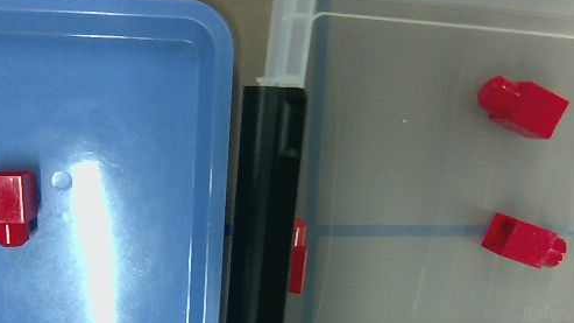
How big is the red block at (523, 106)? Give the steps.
Real span: about 6.3 cm
Opposite edges: (482, 86), (556, 123)
Span in pixels = sqrt((556 - 482)^2 + (123 - 86)^2) = 83 px
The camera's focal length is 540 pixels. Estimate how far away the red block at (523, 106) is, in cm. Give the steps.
Distance = focal length * real span / span in pixels = 540 * 6.3 / 83 = 41.0 cm
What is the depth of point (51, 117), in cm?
43.0
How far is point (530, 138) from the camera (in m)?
0.431
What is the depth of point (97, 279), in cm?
46.1
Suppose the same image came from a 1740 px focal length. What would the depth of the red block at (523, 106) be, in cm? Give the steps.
Distance = focal length * real span / span in pixels = 1740 * 6.3 / 83 = 132.1 cm
